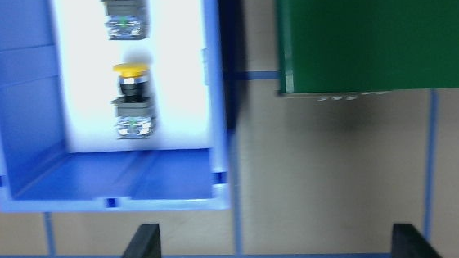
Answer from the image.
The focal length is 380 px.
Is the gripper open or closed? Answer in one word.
Open
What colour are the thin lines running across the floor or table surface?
The lines are blue.
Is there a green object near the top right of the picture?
Yes, a dark green object is at the top right.
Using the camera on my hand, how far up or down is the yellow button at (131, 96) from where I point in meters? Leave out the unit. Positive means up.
+0.028
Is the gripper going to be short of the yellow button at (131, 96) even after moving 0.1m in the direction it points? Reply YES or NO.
YES
